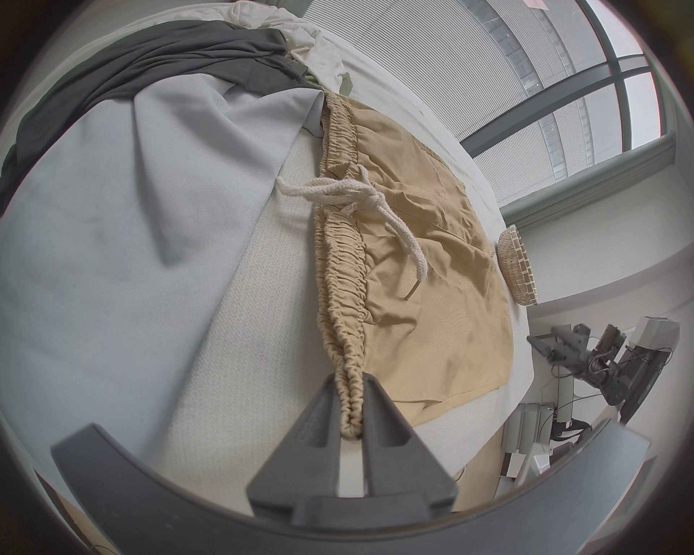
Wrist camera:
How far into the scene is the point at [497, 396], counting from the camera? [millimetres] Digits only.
266

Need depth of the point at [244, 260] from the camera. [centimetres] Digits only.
10.4

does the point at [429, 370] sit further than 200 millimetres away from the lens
No

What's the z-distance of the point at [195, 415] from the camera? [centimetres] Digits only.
6.5

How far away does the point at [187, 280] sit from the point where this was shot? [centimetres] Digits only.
7.6

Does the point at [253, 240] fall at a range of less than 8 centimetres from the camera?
No

